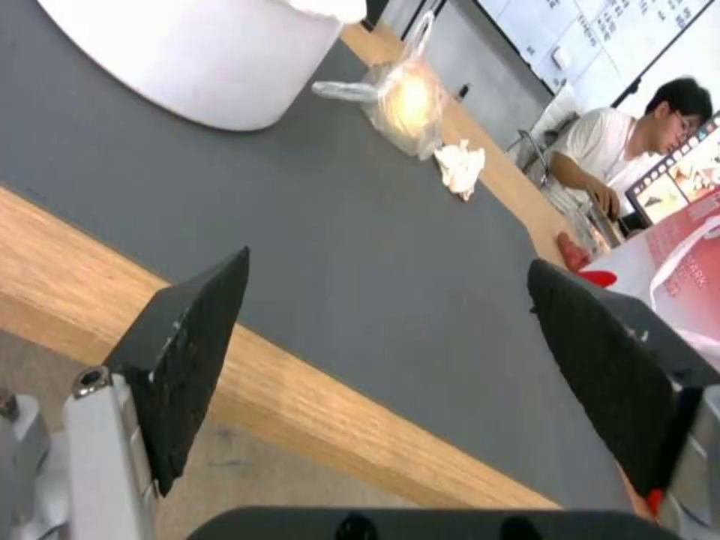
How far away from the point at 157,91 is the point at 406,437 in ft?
0.690

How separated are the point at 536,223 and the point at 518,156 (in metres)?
1.804

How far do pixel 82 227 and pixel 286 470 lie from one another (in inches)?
34.01

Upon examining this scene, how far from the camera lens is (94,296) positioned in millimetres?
151

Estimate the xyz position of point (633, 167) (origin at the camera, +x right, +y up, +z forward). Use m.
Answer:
(1.329, 0.386, 1.755)

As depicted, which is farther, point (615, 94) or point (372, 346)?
point (615, 94)

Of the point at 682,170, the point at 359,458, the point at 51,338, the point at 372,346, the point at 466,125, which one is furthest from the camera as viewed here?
the point at 682,170

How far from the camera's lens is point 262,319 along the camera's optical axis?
0.198 metres

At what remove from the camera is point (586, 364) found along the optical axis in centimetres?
9.6

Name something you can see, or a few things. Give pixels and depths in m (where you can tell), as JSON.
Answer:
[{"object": "crumpled tissue", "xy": [461, 168], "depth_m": 0.460}, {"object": "knotted clear bag", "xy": [405, 100]}]

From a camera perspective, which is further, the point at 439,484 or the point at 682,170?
the point at 682,170

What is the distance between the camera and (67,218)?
15.7cm

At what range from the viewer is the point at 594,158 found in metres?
1.940

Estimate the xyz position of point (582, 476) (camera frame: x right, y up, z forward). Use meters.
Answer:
(0.206, -0.141, 0.335)

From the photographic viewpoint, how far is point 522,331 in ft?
1.319

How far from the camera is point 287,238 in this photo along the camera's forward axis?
0.238 metres

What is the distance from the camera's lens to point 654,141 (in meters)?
1.751

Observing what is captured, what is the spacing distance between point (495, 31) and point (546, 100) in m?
0.689
